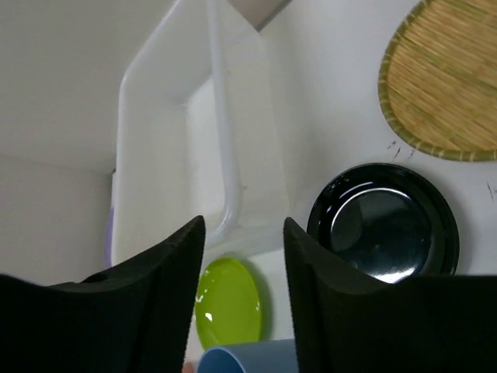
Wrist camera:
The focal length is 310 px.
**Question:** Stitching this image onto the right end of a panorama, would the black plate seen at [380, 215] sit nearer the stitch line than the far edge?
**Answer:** no

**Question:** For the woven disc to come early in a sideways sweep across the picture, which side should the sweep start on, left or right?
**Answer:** right

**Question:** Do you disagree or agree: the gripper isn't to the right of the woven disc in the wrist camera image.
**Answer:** agree

